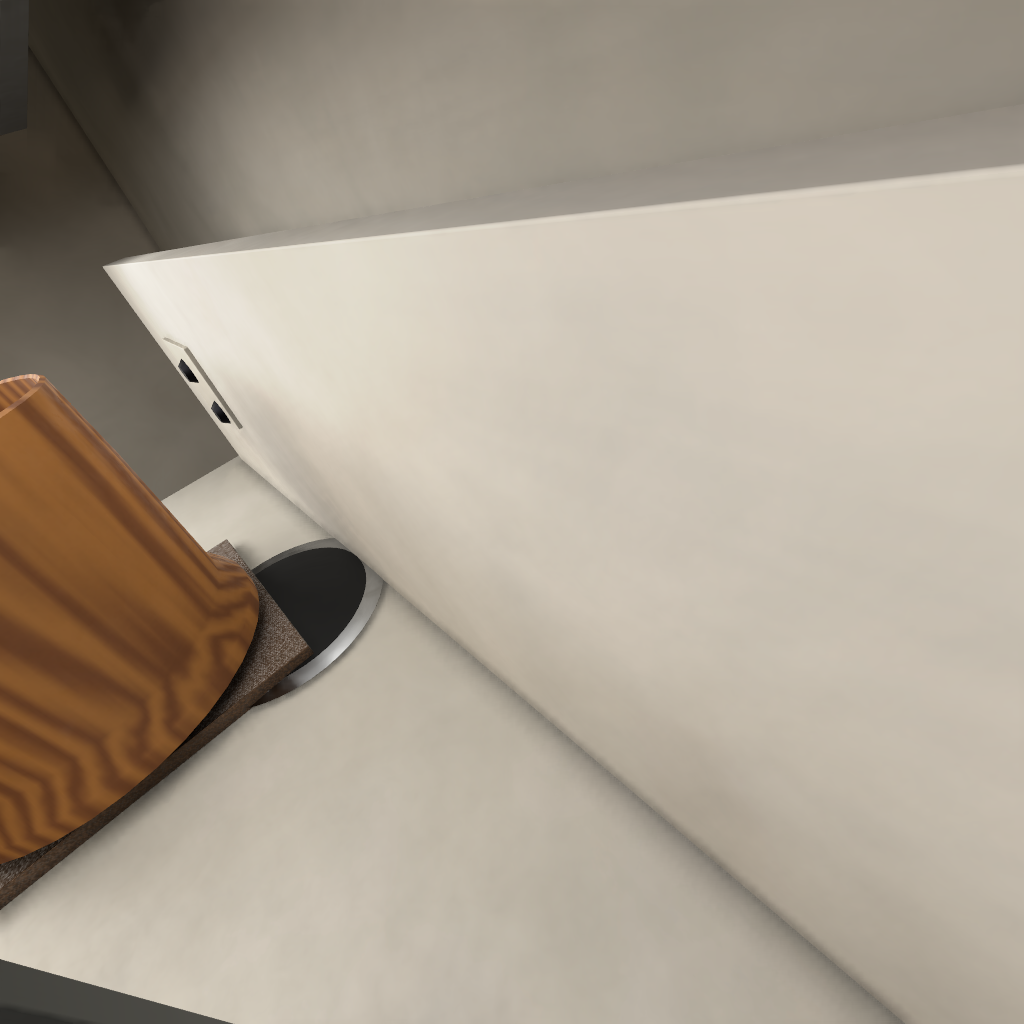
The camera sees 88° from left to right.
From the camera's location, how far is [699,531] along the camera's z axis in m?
0.25

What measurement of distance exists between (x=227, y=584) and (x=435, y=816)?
0.59m

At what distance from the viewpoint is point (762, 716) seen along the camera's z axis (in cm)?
30.4

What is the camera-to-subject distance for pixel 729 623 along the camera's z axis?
10.73 inches

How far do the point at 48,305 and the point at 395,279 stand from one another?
9.075 feet

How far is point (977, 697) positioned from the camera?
0.618 feet

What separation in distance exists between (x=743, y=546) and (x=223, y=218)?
5.965 feet

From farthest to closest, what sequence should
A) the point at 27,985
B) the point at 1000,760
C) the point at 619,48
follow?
the point at 619,48
the point at 27,985
the point at 1000,760

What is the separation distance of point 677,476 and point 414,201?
0.79 m

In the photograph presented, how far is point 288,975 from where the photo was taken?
575mm

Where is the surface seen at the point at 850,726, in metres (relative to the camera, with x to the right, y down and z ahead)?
(0.162, 0.103, 0.251)

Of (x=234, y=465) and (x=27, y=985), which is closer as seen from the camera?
(x=27, y=985)

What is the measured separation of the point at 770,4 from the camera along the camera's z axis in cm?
38.5

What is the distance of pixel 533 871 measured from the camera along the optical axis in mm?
585

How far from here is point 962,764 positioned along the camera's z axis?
21.3 centimetres

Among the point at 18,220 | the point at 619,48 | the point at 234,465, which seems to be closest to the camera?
the point at 619,48

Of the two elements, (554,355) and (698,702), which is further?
(698,702)

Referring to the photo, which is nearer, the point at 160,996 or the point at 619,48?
the point at 619,48

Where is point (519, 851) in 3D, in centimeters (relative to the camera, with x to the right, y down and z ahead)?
(0.9, 39.2, 60.4)

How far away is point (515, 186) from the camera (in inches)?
26.03

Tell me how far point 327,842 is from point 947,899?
65.4cm

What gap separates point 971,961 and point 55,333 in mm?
3124

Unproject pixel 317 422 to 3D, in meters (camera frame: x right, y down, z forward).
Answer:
(-0.247, -0.114, 0.665)
